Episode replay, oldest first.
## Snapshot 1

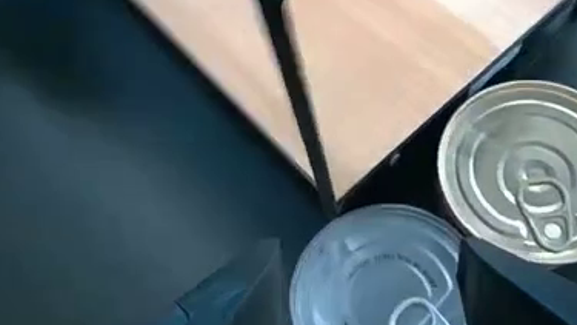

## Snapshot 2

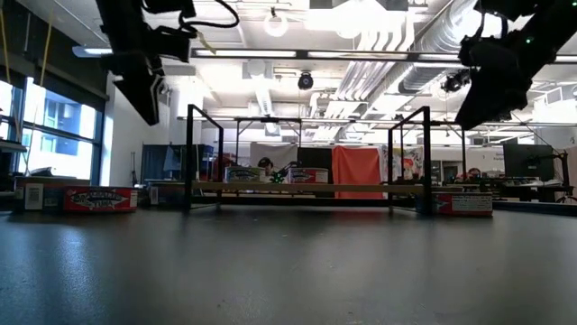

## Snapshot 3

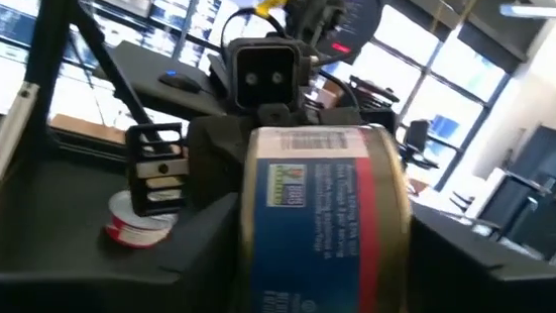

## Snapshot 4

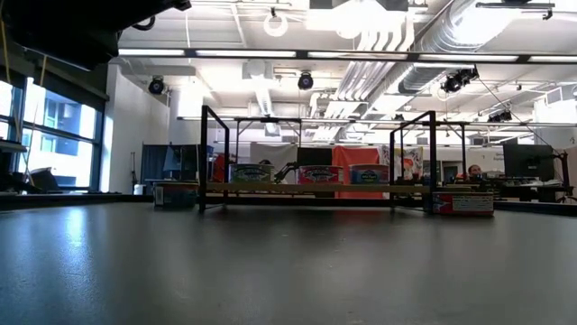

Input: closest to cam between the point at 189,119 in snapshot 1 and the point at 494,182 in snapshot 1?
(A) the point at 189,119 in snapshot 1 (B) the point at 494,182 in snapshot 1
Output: (B) the point at 494,182 in snapshot 1
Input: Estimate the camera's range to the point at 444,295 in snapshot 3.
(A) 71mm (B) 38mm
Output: (A) 71mm
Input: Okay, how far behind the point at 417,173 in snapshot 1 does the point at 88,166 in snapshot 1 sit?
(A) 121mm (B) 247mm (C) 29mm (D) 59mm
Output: (D) 59mm
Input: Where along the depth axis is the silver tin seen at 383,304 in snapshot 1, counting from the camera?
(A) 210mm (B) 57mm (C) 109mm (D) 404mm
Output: (A) 210mm
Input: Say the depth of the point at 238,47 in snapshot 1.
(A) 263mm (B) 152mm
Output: (A) 263mm
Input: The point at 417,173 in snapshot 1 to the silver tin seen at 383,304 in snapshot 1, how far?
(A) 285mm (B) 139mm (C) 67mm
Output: (C) 67mm
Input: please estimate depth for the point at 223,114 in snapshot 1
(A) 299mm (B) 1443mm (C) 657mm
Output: (A) 299mm
